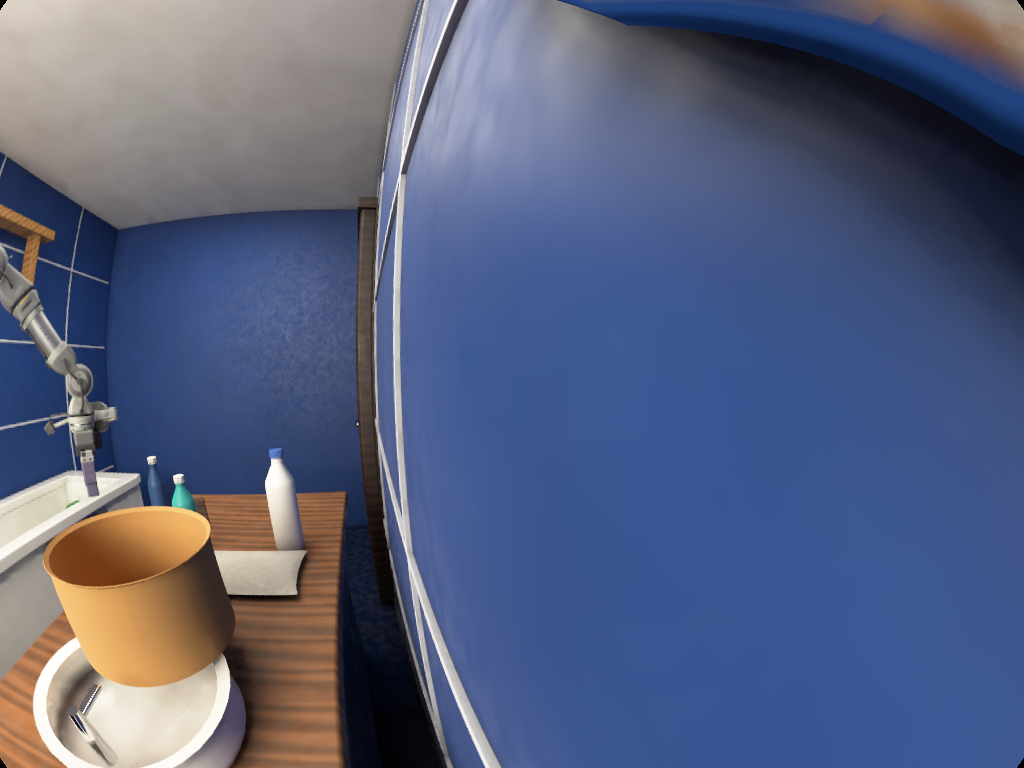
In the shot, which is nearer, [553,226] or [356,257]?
[553,226]

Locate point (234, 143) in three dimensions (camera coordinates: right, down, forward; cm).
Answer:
(-156.8, -135.9, 145.1)

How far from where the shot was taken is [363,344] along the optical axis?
1.699m

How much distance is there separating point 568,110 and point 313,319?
10.004 feet

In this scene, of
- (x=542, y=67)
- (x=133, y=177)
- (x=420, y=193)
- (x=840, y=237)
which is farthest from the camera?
(x=133, y=177)

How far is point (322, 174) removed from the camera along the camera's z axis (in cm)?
206.4

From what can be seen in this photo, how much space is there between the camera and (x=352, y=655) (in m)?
0.954

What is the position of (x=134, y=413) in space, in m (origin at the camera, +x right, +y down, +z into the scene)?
(-3.128, 0.244, 2.057)

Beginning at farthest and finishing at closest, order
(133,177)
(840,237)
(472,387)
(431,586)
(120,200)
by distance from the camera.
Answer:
(120,200) > (133,177) > (431,586) > (472,387) > (840,237)

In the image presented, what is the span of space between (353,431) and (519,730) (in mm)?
2985

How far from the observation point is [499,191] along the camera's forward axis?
0.387ft

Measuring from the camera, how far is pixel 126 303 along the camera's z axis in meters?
1.977

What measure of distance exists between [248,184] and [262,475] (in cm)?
219.6

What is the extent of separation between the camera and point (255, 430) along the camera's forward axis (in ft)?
8.246

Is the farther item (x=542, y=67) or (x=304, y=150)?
(x=304, y=150)

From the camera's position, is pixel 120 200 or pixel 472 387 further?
pixel 120 200

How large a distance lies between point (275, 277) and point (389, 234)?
8.326ft

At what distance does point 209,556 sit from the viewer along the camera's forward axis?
0.403m

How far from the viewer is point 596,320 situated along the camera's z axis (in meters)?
0.072

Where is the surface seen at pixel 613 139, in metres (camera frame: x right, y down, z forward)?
(0.019, -0.047, 0.061)

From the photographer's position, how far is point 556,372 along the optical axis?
87mm

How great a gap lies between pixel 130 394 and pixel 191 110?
235.6 cm

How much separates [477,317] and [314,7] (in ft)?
5.235
